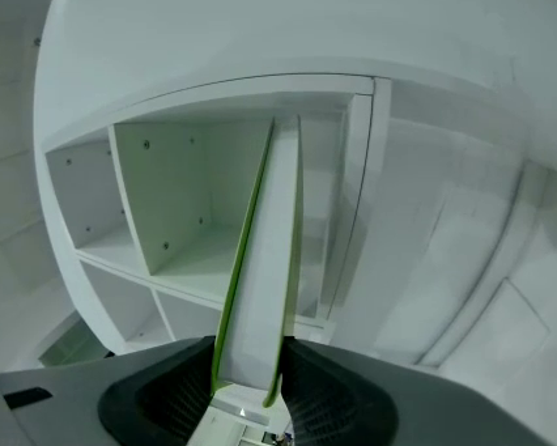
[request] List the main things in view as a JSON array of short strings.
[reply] ["white cubby shelf", "green and white book-like object", "black gripper fingers", "white wall", "tiled floor"]
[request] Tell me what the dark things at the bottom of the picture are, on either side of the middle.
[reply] They are the black ribbed fingers of a gripper.
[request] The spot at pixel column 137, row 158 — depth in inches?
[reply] 10 inches
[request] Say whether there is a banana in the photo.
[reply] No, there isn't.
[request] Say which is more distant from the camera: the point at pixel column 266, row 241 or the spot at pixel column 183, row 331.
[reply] the spot at pixel column 183, row 331
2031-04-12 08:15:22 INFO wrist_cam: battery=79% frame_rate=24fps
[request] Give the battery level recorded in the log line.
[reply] 79%
